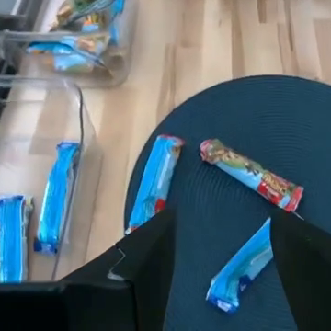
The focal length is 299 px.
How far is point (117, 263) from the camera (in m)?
0.07
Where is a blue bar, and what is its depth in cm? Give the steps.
Position in the image: (155, 182)
Edges: (141, 182), (168, 190)
Apparent size = √((168 - 141)² + (190 - 182)²) = 28 px
Actual size ≈ 3.2 cm
Depth = focal length · actual size / apparent size = 299 · 3.2 / 28 = 34.2 cm
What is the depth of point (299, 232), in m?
0.08
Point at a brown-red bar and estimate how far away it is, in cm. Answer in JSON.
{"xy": [251, 175], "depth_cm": 34.1}
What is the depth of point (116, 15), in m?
0.43
